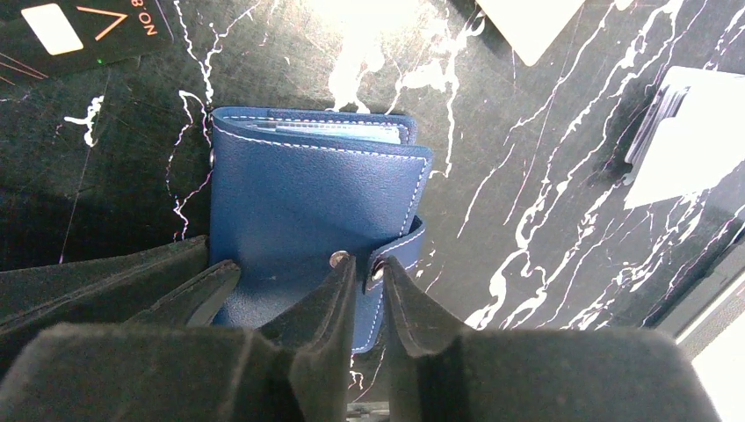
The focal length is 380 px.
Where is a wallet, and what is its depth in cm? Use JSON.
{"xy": [321, 171], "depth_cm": 12.8}
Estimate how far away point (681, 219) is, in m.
0.29
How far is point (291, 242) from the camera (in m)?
0.14
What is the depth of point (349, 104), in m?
0.14
